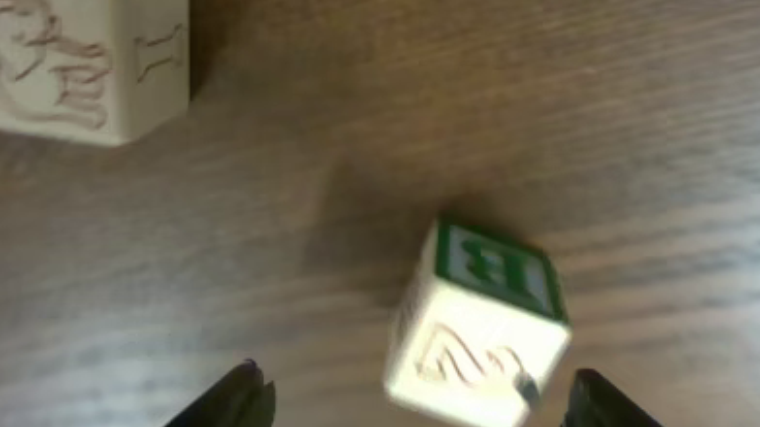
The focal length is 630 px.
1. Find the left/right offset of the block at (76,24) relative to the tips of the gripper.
59 mm left
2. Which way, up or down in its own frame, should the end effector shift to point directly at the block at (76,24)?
up
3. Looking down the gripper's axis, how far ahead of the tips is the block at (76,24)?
38 mm
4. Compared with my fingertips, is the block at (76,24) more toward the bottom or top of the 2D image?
top
